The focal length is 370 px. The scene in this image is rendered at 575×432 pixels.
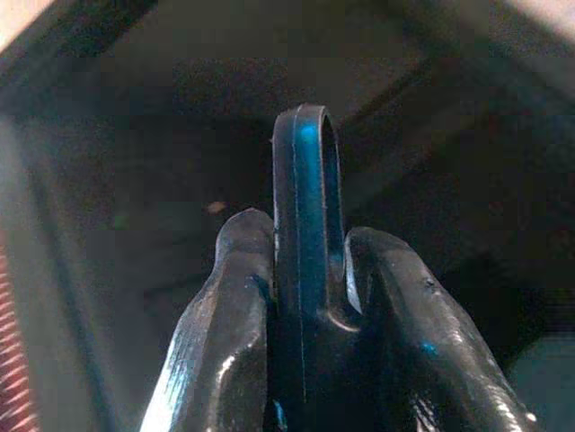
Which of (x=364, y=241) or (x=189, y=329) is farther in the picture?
(x=364, y=241)

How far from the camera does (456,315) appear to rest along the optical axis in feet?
0.21

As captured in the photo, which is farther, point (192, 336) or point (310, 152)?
point (310, 152)

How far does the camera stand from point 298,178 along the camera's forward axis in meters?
0.08

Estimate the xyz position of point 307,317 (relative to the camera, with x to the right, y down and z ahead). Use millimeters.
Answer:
(4, 19, 69)

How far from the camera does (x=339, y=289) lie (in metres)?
0.07

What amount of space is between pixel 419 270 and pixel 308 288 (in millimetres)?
22

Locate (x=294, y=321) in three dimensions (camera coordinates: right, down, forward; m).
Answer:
(0.001, 0.020, 0.070)

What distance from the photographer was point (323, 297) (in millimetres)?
70

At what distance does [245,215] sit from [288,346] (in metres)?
0.04

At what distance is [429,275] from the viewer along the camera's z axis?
71 mm

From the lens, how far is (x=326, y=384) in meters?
0.07

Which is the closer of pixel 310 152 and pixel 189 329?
pixel 189 329

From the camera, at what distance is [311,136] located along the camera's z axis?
0.08 meters

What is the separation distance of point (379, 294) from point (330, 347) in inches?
0.52

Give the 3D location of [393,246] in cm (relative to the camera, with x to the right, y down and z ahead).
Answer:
(2.3, 0.7, 8.1)

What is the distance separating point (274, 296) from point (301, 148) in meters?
0.03

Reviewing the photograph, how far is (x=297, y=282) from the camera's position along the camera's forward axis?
7.2 centimetres

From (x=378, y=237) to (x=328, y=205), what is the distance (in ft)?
0.05

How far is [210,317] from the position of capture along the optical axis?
0.06 metres
